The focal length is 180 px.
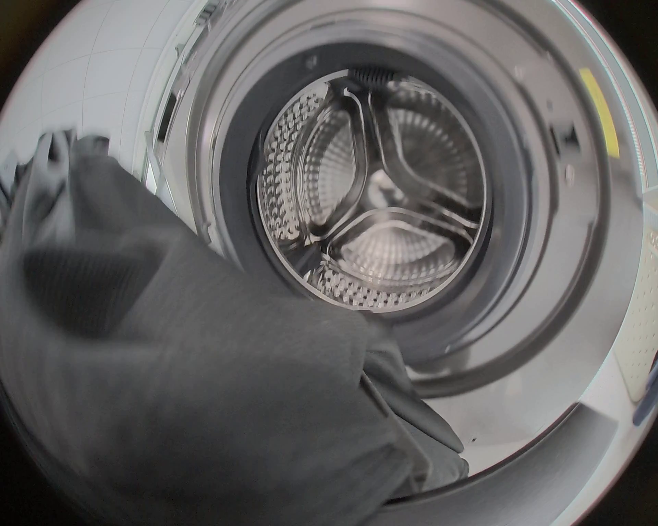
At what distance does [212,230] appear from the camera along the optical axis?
0.25 m

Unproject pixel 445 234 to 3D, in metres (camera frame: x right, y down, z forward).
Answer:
(0.256, -0.063, 0.350)

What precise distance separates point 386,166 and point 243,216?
0.30 m

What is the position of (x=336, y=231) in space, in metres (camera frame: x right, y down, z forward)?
(0.019, -0.085, 0.481)

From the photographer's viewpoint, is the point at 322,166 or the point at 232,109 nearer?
the point at 232,109

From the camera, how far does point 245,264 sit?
0.24 metres

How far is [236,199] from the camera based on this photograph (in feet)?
0.72

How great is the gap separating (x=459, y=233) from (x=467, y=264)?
236 millimetres

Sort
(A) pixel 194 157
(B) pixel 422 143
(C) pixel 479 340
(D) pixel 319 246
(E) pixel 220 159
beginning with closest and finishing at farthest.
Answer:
(C) pixel 479 340, (E) pixel 220 159, (A) pixel 194 157, (B) pixel 422 143, (D) pixel 319 246

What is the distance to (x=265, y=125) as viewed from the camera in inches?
7.14

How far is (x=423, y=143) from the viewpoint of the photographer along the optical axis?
0.30 metres

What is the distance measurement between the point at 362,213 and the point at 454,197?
210mm

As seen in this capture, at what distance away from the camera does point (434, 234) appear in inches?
14.24

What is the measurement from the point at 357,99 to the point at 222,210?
369mm

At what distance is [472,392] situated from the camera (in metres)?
0.13

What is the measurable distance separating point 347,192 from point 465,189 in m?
0.27

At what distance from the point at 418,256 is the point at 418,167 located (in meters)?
0.20

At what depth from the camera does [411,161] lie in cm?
31.9

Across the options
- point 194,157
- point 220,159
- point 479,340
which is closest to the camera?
point 479,340

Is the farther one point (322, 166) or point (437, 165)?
point (322, 166)

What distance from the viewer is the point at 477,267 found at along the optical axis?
13.7cm

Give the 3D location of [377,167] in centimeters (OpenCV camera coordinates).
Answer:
(10.3, -20.4, 34.8)
